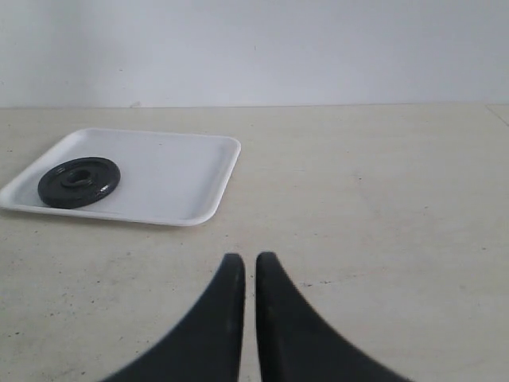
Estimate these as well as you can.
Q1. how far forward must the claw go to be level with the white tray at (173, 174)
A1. 369 mm

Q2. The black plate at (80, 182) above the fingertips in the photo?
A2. yes

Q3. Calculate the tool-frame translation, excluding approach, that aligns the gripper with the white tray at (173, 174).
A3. left by 97 mm, down by 104 mm

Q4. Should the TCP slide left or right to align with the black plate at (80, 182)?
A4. left

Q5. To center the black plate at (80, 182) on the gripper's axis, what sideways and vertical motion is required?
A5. left by 198 mm, down by 99 mm

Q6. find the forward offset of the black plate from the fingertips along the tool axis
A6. 331 mm

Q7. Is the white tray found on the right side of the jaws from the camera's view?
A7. no

